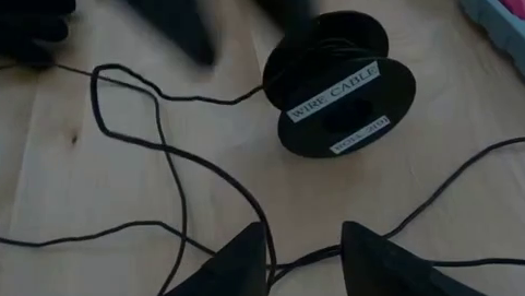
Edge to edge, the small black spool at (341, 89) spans 5.1 centimeters.
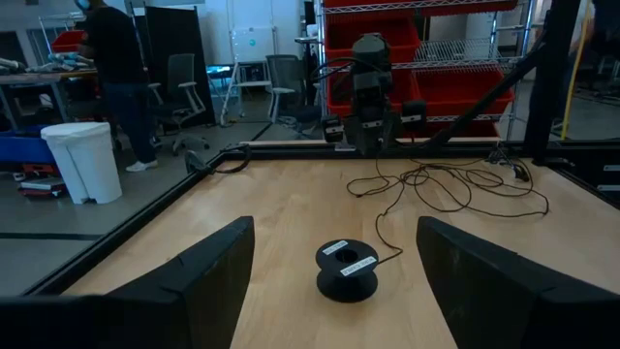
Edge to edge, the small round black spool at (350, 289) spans 5.4 centimeters.
